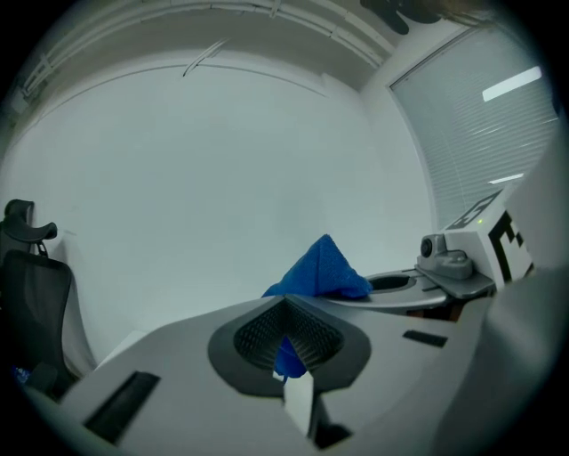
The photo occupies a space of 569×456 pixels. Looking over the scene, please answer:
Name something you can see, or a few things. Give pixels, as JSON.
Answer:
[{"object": "cloth", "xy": [321, 271]}]

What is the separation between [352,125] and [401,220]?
0.703 m

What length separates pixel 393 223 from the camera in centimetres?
72.1

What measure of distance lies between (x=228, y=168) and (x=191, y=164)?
133 millimetres

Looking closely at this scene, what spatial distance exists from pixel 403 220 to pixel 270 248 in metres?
0.821

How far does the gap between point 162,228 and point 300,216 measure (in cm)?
48.4

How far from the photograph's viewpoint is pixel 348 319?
0.198 feet

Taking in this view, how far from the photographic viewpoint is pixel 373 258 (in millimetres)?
630

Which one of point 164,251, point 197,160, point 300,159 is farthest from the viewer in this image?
point 300,159

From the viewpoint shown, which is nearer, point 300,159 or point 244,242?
point 244,242

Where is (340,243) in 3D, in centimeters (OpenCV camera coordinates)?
(24.3, 6.9, 55.9)

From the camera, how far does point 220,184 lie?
41.9 centimetres

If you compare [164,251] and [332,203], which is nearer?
[164,251]

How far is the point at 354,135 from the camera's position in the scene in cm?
70.4

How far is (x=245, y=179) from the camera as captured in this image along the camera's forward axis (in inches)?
17.78

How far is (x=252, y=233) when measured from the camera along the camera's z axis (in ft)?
1.445

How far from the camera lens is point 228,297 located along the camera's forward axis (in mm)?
387

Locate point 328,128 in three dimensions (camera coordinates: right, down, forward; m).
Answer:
(0.240, -0.551, 0.629)
